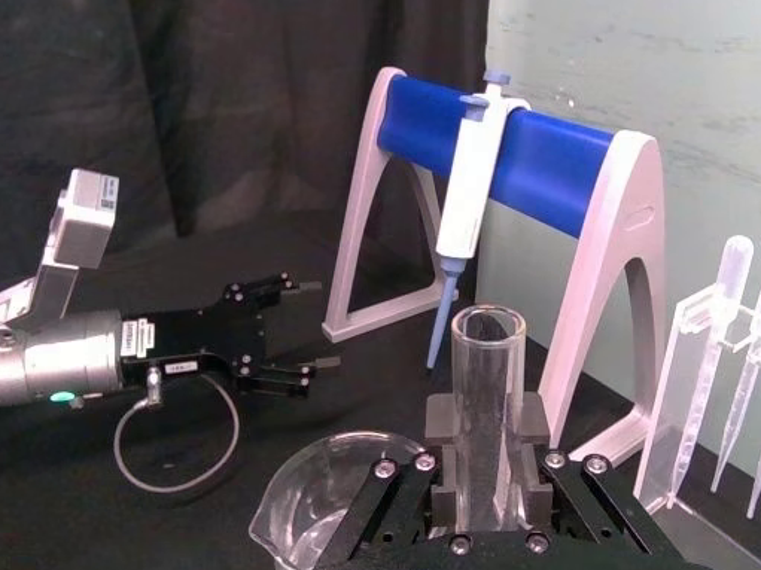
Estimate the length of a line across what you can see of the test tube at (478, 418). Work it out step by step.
Physical size: about 1.6 cm
Opposite edges: (454, 418), (520, 418)
Size in the image = 520 - 454 = 66 px
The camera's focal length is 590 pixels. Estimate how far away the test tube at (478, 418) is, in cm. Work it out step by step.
Distance = focal length * physical size / size in the image = 590 * 1.6 / 66 = 14.3 cm
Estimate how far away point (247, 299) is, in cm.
46.2
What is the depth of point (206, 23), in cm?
75.6
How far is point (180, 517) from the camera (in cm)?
42.0
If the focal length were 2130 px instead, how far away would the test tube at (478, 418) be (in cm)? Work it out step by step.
Distance = focal length * physical size / size in the image = 2130 * 1.6 / 66 = 51.6 cm
